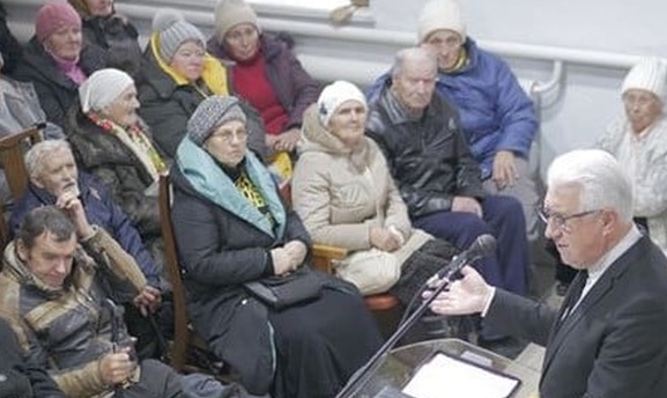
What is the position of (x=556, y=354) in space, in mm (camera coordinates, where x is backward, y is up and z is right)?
(-3699, -329, 472)

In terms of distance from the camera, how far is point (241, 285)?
5.92m

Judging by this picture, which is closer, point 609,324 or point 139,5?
point 609,324

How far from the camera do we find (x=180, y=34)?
6905 millimetres

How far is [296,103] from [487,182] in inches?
37.1

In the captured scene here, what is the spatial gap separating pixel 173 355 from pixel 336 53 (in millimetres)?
2187

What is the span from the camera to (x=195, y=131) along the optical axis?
5895 millimetres

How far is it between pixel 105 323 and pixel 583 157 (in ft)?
7.26

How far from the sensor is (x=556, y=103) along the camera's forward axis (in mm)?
7392

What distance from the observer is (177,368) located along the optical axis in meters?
5.98

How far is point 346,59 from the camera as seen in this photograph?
773 centimetres

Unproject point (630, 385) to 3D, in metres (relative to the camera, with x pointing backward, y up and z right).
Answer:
(-3.56, -0.38, 0.60)

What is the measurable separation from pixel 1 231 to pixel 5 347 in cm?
97

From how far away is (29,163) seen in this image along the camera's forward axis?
19.3 feet

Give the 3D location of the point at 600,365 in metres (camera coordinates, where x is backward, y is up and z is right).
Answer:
(-3.59, -0.34, 0.55)

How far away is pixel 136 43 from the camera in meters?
7.63

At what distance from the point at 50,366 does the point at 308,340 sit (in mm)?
986

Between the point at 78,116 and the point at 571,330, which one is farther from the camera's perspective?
the point at 78,116

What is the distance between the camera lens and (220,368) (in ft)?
19.6

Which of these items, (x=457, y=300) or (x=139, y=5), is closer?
(x=457, y=300)

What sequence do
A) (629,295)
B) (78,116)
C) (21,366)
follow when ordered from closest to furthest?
(629,295) → (21,366) → (78,116)

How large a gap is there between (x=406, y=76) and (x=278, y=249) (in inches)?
38.5

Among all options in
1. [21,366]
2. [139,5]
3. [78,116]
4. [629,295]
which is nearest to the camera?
[629,295]
